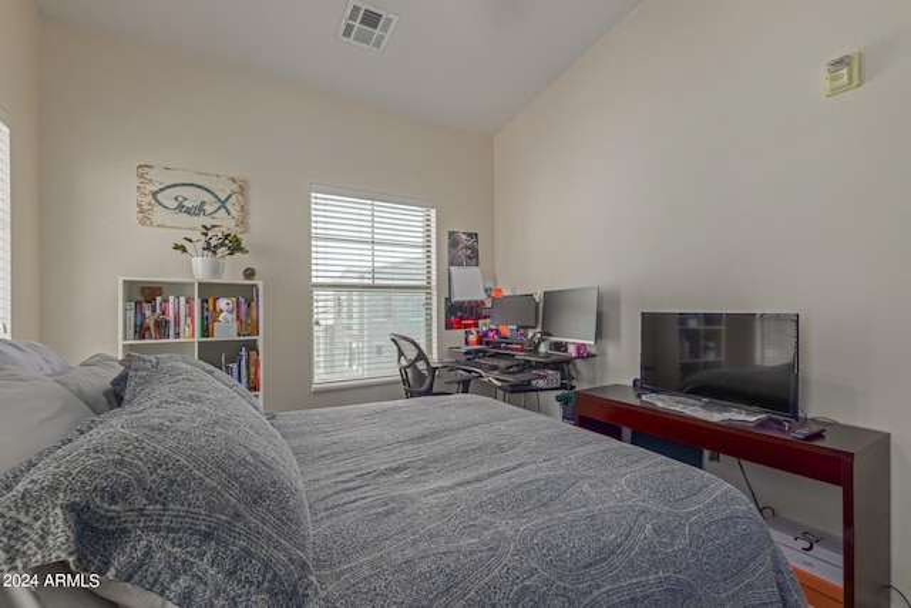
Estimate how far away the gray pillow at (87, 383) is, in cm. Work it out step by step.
Edge pixels: (61, 385), (117, 357)
Real span across the line of sight ≈ 17.0 cm
Span in the image = √((117 - 61)² + (385 - 357)²) = 63 px
Focal length ≈ 420 px
Distance from the camera = focal length × real span / span in the image = 420 × 17.0 / 63 = 113.3 cm
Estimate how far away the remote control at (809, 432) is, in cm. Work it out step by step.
Edge pixels: (789, 431), (825, 431)
Real span across the line of sight ≈ 15.4 cm
Span in the image = 825 - 789 = 36 px
Distance from the camera = focal length × real span / span in the image = 420 × 15.4 / 36 = 179.7 cm
